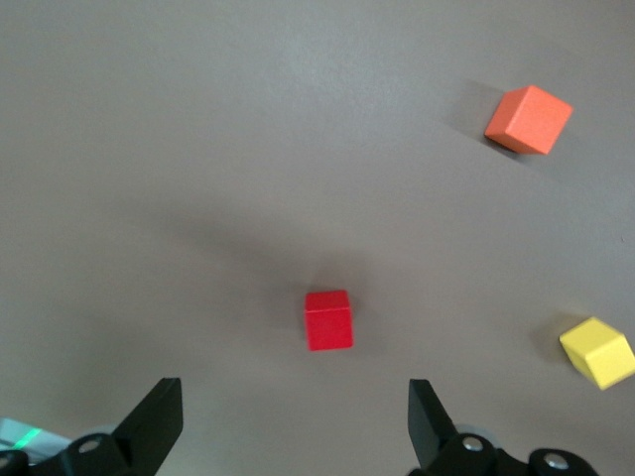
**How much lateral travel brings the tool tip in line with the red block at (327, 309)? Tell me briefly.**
Approximately 1.8 centimetres to the right.

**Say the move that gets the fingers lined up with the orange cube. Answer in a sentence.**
Translate 20.8 centimetres to the right and 16.1 centimetres up.

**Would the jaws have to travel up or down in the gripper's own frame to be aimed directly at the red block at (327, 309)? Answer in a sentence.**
In the gripper's own frame, the vertical direction toward the red block at (327, 309) is down.

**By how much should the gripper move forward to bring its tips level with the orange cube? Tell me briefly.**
Around 21.0 centimetres to go.

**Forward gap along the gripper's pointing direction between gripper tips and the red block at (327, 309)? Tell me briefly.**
Roughly 23.8 centimetres ahead of the tips.

